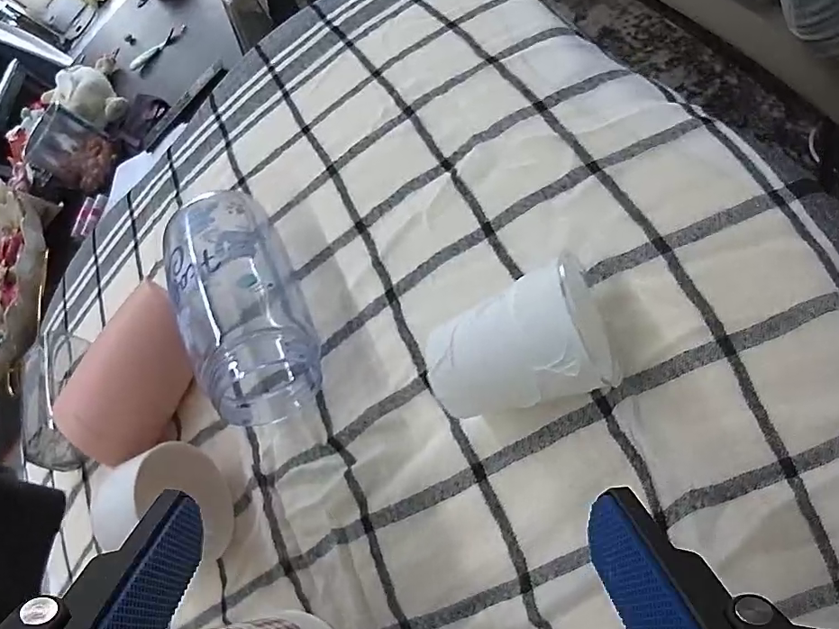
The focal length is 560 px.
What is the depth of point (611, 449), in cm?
20.2
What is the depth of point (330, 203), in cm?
32.6
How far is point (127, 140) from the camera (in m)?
0.73
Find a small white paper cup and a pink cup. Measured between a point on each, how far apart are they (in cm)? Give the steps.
Small white paper cup: at (533, 342), depth: about 18.4 cm
Pink cup: at (113, 408), depth: about 30.0 cm
Gap across the image: about 21.7 cm
Depth gap = 30.0 - 18.4 = 11.6 cm
Straight-line distance = sqrt(gap across the image^2 + depth gap^2) = sqrt(21.7^2 + 11.6^2) = 24.6 cm
